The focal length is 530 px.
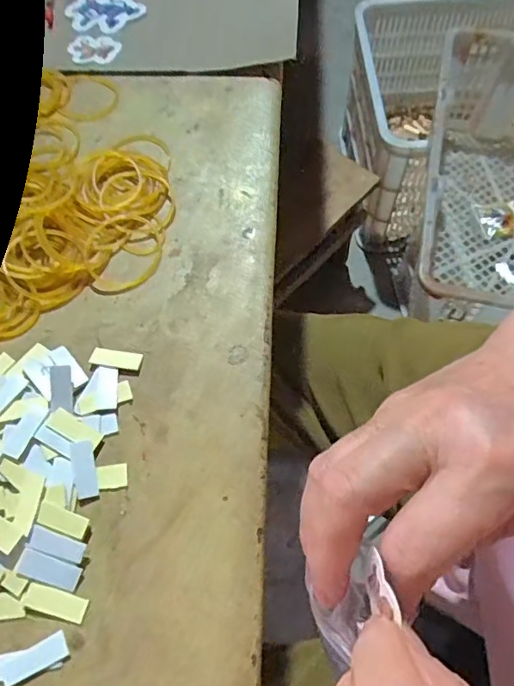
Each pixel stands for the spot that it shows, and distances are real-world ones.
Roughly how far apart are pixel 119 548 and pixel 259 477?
2.93 inches

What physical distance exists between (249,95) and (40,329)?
0.712 ft

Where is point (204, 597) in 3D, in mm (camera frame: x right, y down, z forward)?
(-24, 116, 243)

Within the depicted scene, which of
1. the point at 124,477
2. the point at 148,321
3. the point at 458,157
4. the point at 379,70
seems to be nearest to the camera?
the point at 124,477

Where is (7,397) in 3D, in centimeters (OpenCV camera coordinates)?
(-13.1, 2.9, 27.7)

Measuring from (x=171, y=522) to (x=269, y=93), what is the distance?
0.960 ft

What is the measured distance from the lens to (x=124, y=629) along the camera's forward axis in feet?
0.78

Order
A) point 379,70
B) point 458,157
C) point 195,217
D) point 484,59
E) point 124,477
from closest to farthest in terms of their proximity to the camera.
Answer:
point 124,477 < point 195,217 < point 484,59 < point 458,157 < point 379,70

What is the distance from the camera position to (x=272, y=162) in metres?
0.35

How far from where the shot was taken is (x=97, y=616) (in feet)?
0.79

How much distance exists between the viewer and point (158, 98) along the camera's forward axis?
15.03 inches

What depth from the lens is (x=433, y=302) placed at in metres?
0.64

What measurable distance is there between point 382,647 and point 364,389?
0.36 m

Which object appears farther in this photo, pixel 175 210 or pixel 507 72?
pixel 507 72

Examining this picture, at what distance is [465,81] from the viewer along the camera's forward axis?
78.9cm

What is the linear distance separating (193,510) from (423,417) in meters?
0.12

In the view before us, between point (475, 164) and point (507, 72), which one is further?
point (475, 164)

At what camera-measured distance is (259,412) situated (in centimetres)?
28.1

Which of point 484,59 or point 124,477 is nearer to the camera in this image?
point 124,477

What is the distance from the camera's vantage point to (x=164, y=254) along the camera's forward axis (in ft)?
1.06

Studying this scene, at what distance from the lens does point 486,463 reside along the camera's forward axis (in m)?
0.18

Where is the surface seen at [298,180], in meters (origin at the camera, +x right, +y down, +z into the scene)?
(0.072, -0.282, 0.914)

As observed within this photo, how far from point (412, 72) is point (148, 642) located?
113.1 centimetres
